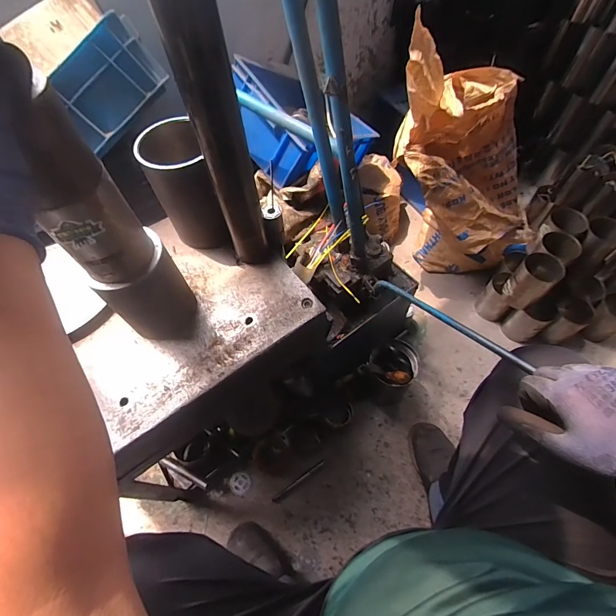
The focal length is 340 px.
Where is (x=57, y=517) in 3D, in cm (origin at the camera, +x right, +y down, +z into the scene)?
(-12.8, 10.7, 17.5)

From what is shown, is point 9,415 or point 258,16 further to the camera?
point 258,16

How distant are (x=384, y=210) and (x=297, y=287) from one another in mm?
631

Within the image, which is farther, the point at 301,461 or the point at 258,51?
the point at 258,51

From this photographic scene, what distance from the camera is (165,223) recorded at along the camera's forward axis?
0.685 m

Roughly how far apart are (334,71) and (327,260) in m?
0.357

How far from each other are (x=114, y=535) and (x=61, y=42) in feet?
2.443

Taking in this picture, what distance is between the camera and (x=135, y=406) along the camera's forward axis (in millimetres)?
516

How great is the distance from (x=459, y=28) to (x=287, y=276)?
1213mm

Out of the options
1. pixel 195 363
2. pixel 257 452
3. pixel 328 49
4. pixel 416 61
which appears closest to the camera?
pixel 328 49

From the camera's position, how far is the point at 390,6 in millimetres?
1170

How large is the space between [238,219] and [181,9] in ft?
0.897

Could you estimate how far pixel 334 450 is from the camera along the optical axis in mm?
868

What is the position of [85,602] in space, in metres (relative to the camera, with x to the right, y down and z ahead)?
(-0.112, 0.149, 0.173)

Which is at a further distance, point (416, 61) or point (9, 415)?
point (416, 61)

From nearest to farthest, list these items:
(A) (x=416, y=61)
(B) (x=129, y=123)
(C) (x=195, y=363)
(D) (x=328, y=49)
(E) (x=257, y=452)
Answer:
1. (D) (x=328, y=49)
2. (C) (x=195, y=363)
3. (B) (x=129, y=123)
4. (A) (x=416, y=61)
5. (E) (x=257, y=452)

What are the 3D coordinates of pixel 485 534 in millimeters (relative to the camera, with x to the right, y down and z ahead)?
(213, 272, 411)

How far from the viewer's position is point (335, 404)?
0.880 meters

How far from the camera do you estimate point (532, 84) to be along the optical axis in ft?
3.902

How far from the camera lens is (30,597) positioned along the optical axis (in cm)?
15.5

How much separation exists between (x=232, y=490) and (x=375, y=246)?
68.1cm

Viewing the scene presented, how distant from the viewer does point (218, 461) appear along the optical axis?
871 mm

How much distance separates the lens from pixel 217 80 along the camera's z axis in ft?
1.267
